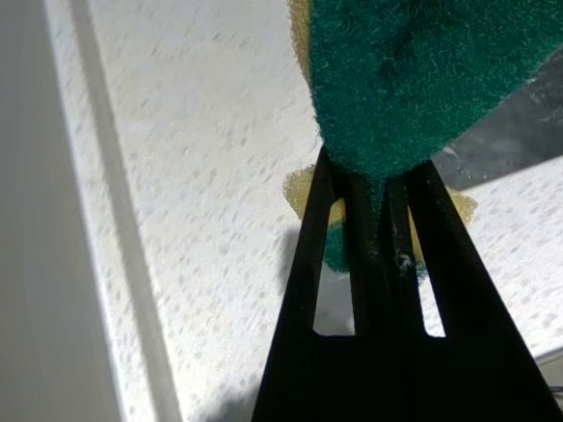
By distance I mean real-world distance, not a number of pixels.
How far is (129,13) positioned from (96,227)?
0.179m

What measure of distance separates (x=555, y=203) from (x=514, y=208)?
0.024m

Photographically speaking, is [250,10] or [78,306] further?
[250,10]

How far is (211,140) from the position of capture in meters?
0.404

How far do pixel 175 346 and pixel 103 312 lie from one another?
0.048 metres

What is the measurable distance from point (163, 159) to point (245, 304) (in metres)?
0.109

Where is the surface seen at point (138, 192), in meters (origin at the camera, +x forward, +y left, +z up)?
(0.396, 0.088, 0.012)

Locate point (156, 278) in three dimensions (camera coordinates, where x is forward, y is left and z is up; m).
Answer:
(0.373, 0.072, -0.039)

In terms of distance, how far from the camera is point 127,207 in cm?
38.1

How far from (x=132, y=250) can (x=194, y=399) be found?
0.291 ft

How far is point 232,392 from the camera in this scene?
352 millimetres

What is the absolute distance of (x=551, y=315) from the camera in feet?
1.080

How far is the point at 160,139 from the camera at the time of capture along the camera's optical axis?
1.340 feet

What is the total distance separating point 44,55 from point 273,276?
198 millimetres

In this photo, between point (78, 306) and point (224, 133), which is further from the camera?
point (224, 133)

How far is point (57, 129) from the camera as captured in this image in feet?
1.229

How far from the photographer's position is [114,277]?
13.30 inches

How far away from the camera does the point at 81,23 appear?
0.421 metres

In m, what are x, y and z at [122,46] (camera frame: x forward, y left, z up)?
(0.436, 0.109, 0.114)

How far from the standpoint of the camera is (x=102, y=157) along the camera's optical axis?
37.0 centimetres
